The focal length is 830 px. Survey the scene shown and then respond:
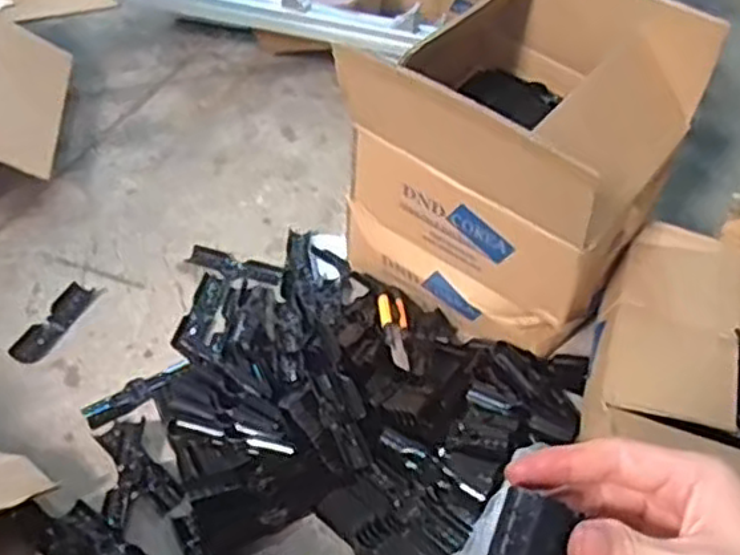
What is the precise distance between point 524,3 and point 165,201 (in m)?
0.585

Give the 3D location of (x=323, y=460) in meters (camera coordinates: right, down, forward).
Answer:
(-0.048, 0.194, 0.884)

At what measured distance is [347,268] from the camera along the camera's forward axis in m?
1.124

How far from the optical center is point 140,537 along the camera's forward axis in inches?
34.39

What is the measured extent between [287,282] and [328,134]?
12.79 inches

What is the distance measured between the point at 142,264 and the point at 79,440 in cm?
27.9

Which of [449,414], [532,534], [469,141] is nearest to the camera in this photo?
[532,534]

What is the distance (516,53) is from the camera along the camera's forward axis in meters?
1.058

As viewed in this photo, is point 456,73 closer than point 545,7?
No

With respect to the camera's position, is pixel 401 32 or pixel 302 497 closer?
pixel 302 497

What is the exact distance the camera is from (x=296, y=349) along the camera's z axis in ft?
3.236

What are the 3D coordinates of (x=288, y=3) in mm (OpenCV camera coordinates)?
(-122, -423, 1302)

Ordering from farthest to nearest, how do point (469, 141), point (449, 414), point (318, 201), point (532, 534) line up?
point (318, 201), point (449, 414), point (469, 141), point (532, 534)

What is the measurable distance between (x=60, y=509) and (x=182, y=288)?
0.326m

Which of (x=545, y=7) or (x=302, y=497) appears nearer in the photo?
(x=302, y=497)

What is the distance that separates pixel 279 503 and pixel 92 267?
450 mm

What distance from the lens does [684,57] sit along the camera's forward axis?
0.915m

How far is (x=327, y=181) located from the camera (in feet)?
4.136

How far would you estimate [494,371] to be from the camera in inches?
38.91

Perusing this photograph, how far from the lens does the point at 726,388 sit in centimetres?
85.1

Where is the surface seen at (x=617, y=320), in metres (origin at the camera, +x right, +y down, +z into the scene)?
(0.279, 0.049, 0.913)

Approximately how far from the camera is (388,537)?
0.847 m

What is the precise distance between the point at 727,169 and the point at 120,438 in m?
1.007
